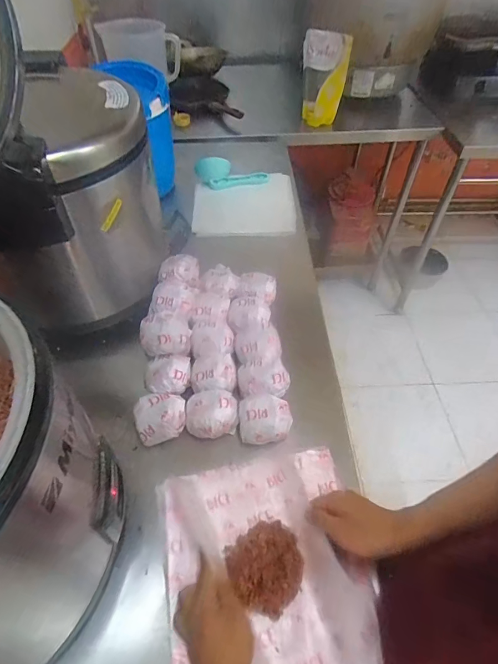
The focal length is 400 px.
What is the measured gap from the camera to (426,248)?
1.968 metres

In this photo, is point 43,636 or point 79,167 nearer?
point 43,636

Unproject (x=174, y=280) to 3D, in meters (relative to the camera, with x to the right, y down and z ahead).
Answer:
(-0.137, -0.096, 0.742)

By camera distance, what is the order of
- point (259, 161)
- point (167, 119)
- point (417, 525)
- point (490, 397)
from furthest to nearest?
point (490, 397) > point (259, 161) > point (167, 119) > point (417, 525)

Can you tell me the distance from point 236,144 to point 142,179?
0.722 metres

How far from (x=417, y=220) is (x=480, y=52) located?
3.571 ft

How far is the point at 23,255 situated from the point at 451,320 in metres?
1.998

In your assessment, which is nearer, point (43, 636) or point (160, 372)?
point (43, 636)

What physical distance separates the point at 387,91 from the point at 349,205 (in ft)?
1.712

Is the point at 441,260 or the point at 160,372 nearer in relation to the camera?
the point at 160,372

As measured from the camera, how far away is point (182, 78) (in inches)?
59.73

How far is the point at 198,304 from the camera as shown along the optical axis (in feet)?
2.487

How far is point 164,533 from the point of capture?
0.550m

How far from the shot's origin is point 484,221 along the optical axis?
2.337 metres

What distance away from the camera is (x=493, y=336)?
2067 mm

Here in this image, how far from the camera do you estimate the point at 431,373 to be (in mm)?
2141

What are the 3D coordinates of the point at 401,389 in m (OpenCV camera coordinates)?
(0.634, 0.241, 1.661)

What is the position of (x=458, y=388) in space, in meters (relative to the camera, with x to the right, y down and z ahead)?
(0.862, 0.232, 1.647)

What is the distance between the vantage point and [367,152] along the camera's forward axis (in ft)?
4.928

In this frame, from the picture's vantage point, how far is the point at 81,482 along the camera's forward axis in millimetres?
478

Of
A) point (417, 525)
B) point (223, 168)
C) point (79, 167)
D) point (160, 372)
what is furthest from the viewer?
point (223, 168)

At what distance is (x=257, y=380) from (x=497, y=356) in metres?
1.922

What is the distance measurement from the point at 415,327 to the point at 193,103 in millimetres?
1463
